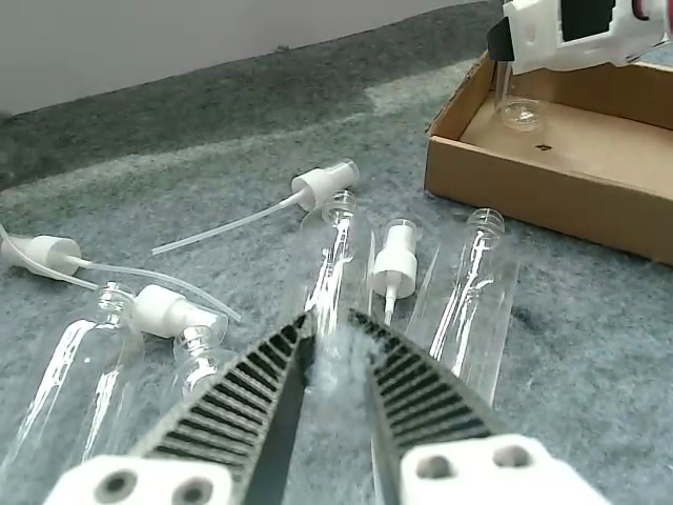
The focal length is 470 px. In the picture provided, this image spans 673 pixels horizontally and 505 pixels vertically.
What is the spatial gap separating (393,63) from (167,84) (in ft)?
0.655

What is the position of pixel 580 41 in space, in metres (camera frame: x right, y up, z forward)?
(0.112, 0.096, 0.218)

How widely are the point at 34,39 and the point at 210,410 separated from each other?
38.6 centimetres

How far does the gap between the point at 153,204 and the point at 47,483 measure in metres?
0.169

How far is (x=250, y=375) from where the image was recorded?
106mm

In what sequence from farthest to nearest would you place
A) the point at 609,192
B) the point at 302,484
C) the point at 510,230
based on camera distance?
the point at 510,230, the point at 609,192, the point at 302,484

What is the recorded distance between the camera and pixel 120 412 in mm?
207

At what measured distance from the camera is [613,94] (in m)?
0.345

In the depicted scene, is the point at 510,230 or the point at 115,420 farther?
the point at 510,230

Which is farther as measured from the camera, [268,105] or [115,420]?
[268,105]

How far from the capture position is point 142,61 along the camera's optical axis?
40.3 centimetres

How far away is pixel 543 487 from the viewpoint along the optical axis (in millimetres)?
70

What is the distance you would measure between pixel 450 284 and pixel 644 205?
0.340 ft

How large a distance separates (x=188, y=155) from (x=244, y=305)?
147 millimetres

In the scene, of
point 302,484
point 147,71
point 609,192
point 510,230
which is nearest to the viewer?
point 302,484

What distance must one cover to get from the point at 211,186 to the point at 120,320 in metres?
0.123

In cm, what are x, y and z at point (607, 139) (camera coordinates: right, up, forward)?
(19.2, 7.9, 33.7)

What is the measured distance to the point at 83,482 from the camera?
72 mm

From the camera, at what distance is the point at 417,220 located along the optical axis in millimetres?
289

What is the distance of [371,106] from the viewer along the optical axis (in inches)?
15.04

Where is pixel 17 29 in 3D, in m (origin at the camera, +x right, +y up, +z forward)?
(-0.236, 0.164, 0.350)

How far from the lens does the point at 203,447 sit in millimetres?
84

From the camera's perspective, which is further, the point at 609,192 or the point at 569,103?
the point at 569,103
